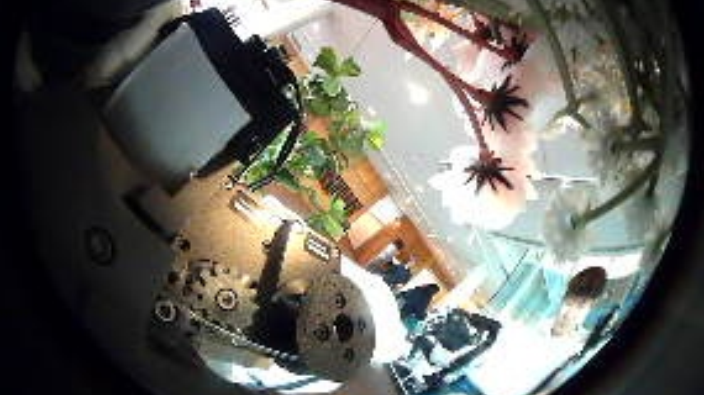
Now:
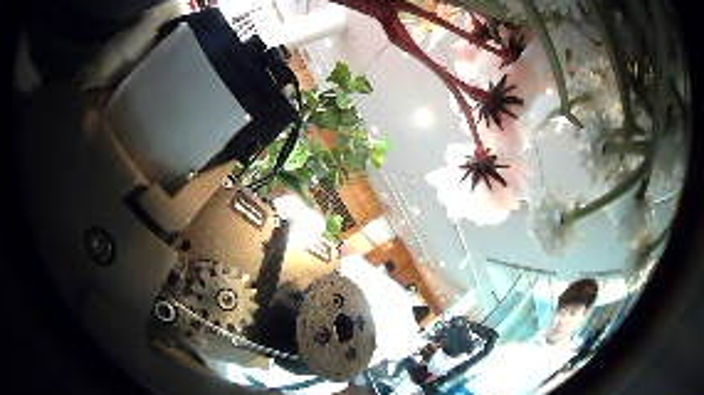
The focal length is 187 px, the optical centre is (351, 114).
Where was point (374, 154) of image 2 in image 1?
[370, 137]
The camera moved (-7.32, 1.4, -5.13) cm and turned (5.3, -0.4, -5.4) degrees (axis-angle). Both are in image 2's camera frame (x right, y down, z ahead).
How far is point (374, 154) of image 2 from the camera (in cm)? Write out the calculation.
Match in image 1: (370, 137)
Lens distortion: small
Corrected for the turn = (370, 137) rotated by (-5.3, 0.4, 5.4) degrees = (369, 157)
Shift in x = 369 - 374 = -5 px, too small to triangulate
Depth by eye ~ 218.0 cm
